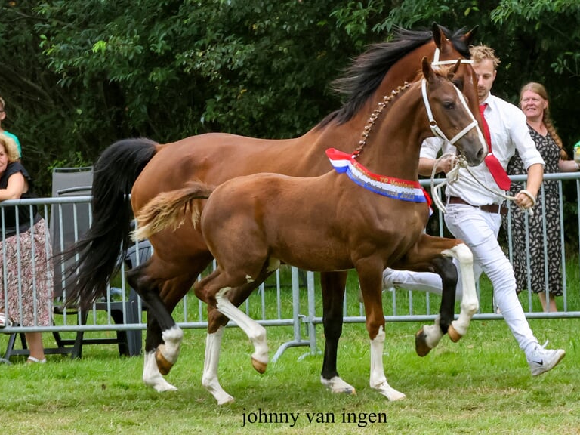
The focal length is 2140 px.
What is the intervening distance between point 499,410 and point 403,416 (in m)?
0.60

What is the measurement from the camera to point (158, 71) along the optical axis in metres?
27.4

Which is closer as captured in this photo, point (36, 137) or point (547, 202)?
point (547, 202)

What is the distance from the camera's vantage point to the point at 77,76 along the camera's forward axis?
2957 cm

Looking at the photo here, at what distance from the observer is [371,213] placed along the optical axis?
1114 centimetres

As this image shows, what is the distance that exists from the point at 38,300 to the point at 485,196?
5.24 metres

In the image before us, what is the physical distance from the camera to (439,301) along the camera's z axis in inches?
814

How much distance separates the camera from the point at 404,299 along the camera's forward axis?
67.0ft

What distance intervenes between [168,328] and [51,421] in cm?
135

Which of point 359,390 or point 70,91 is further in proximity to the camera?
point 70,91

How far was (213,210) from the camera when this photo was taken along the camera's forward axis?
11725mm

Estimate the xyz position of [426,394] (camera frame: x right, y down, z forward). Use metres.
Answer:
(0.78, 1.01, 12.15)

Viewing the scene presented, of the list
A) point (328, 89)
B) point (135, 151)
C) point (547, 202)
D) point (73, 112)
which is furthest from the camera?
point (73, 112)

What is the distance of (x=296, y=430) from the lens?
1043cm

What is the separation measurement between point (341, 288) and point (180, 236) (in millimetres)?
1186

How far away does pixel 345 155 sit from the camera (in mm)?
11536

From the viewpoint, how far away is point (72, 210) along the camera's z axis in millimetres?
19368

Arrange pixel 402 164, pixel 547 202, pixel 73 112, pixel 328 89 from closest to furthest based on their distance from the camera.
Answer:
pixel 402 164
pixel 547 202
pixel 328 89
pixel 73 112

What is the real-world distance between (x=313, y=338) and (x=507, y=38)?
10.7 metres

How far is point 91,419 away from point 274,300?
34.9 ft

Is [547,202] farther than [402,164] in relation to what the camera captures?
Yes

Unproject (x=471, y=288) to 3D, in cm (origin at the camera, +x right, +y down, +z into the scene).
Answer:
(97, 38, 1139)

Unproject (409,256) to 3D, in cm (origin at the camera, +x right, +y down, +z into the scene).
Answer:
(65, 21, 1155)
